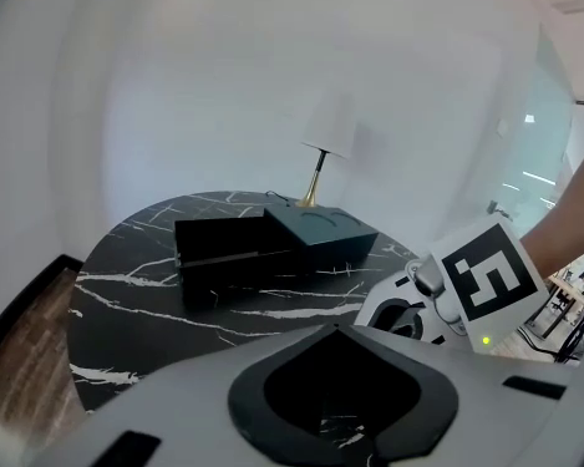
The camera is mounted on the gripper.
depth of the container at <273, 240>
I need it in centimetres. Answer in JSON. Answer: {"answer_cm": 38.6}
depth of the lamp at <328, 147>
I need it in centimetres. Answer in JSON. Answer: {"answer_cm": 49.1}
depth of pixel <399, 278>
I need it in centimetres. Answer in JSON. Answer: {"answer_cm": 17.1}
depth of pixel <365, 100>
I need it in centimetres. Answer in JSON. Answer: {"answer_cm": 59.0}
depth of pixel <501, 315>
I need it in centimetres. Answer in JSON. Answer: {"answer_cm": 6.9}
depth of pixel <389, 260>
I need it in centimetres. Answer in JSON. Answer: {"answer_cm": 46.3}
